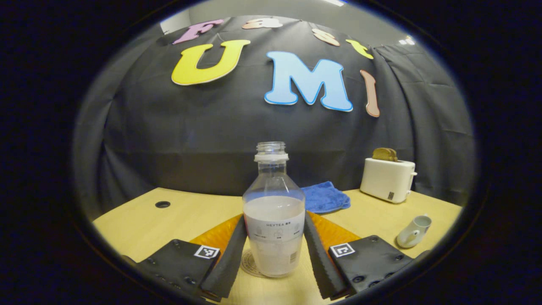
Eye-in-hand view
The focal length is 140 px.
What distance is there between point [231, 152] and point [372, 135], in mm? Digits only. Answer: 591
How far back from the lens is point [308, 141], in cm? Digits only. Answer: 42.6
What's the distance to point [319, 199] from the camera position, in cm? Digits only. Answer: 34.8
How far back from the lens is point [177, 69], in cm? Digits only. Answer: 32.3
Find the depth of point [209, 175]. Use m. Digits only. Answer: 0.390
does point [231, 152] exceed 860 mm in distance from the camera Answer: no
